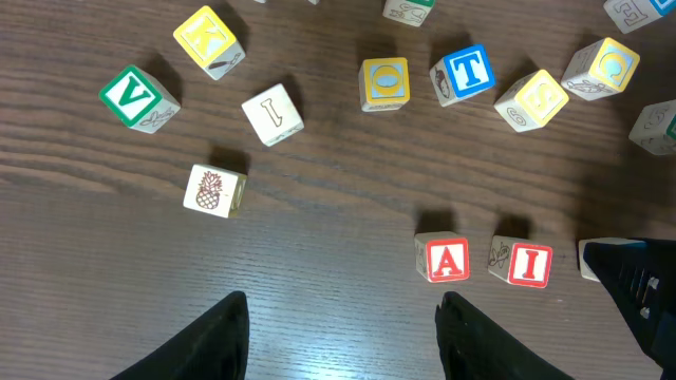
Q1. For a straight-on approach to the cube at (602, 68), what lateral and vertical repositioning does the gripper need first, in centimetres? Digits only. Count right and up as positive.
A1. (18.4, 4.5)

Q2. How far ahead of the fingertips is the pineapple block at (214, 190), measured along the gripper's pointing direction, in centimetres? Digits only.
A2. 13.1

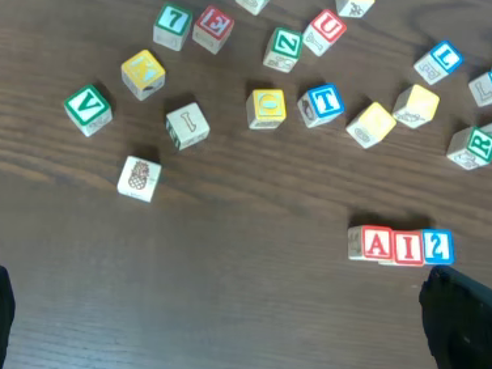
Q3. How far ahead of the fingertips is the cube at (186, 124), measured along the gripper's pointing direction, in centimetres? Digits only.
A3. 27.9

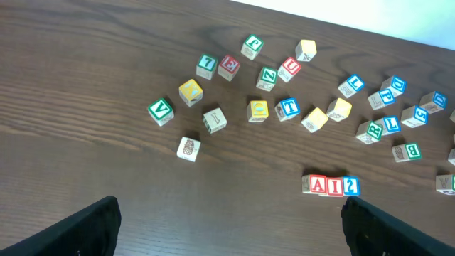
Q4. How far ahead of the fingertips is the block at (215, 121), measured along the gripper's pointing direction, in centimetres? Digits only.
A4. 27.7

